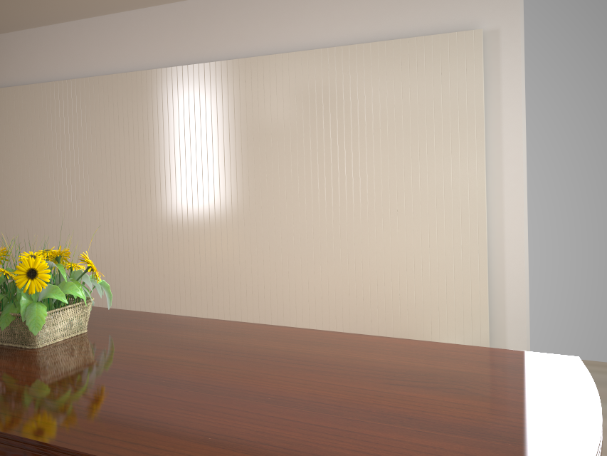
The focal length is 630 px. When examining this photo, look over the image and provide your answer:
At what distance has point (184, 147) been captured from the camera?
187 inches

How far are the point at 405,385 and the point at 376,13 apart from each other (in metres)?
3.31

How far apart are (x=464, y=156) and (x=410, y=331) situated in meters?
1.17

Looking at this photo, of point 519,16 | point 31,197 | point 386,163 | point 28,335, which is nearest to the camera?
point 28,335

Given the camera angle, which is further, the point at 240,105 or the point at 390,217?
the point at 240,105

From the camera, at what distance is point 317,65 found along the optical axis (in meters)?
4.17

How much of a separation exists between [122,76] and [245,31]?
1148mm

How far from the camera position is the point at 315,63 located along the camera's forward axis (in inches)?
164

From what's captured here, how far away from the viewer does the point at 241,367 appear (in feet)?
4.32

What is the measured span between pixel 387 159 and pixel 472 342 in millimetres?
1244

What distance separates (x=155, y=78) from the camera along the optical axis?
482 centimetres

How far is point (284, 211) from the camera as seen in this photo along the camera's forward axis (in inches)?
173

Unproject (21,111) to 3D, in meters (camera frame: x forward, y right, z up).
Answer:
(5.55, -2.49, 1.03)

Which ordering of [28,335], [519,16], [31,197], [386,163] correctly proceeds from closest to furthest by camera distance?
1. [28,335]
2. [519,16]
3. [386,163]
4. [31,197]

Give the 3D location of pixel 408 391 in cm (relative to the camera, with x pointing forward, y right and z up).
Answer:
(115, 19, -29)

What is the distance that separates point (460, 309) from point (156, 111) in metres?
2.71

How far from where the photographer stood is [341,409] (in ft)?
3.54

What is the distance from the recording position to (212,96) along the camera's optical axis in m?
4.59

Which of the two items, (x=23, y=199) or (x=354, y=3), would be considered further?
(x=23, y=199)

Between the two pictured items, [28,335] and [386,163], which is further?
[386,163]

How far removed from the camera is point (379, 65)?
3966 millimetres

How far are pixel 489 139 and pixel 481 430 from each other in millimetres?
3038

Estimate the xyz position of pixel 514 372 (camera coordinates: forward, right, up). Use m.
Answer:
(1.23, 0.41, -0.28)
